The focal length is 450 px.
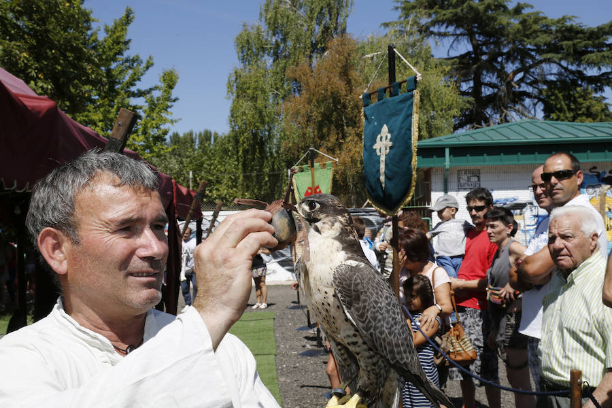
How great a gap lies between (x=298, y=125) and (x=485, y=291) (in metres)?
17.9

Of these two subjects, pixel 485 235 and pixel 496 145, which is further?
pixel 496 145

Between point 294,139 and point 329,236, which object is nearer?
point 329,236

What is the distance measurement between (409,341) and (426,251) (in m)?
1.52

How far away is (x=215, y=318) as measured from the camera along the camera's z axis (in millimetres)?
1147

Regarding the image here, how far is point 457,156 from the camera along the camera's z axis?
49.6ft

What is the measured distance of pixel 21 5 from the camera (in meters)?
7.75

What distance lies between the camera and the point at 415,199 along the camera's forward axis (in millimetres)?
17094

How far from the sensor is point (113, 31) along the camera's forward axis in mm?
15492

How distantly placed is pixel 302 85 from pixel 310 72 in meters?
0.71

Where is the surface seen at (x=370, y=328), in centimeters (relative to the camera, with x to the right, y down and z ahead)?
(36, 68, 248)

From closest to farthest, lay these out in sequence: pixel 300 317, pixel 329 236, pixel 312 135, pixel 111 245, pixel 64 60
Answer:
pixel 111 245 → pixel 329 236 → pixel 64 60 → pixel 300 317 → pixel 312 135

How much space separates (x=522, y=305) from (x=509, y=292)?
0.25m

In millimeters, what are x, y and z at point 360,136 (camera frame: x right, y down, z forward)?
(2557, -3160, 21141)

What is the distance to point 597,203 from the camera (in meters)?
14.3

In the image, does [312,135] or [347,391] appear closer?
[347,391]

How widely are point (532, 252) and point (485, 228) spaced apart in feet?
3.93

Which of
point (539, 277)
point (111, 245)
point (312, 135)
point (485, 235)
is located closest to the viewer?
point (111, 245)

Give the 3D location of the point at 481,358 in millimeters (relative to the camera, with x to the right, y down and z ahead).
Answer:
(1762, 1557, 4555)

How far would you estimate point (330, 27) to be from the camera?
24109mm

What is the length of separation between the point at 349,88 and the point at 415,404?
1915 cm

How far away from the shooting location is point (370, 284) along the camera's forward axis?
2.50 m

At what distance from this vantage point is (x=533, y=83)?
30.0m
